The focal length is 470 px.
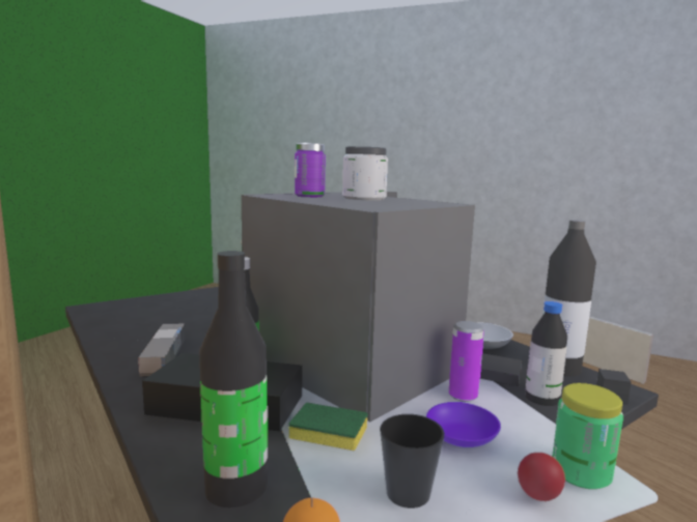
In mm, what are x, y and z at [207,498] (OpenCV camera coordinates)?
(-169, 288, 581)

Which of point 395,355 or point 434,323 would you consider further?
point 434,323

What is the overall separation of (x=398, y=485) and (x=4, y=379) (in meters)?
0.435

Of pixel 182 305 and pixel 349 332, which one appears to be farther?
pixel 182 305

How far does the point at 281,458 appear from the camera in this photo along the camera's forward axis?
66.3 centimetres

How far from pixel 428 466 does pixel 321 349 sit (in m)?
0.312

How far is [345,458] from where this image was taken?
26.05 inches

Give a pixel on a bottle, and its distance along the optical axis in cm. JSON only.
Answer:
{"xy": [573, 290], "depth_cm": 89.6}

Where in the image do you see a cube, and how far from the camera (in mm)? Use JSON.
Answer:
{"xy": [615, 383], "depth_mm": 820}

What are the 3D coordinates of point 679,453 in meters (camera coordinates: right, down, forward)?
(1.564, 0.909, 2.153)

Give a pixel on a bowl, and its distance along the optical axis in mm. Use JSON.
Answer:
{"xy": [466, 424], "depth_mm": 743}

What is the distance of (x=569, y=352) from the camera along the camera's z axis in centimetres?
92.0

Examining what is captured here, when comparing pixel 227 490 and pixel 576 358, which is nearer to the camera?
pixel 227 490

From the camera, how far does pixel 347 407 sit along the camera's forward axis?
2.567ft

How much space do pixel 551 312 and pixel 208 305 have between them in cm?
92.3

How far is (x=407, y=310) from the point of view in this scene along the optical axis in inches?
30.48

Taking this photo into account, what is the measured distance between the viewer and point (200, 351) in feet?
1.807

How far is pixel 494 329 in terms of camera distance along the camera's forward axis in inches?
44.49

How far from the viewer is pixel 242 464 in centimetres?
56.1

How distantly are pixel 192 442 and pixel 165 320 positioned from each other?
0.577 m
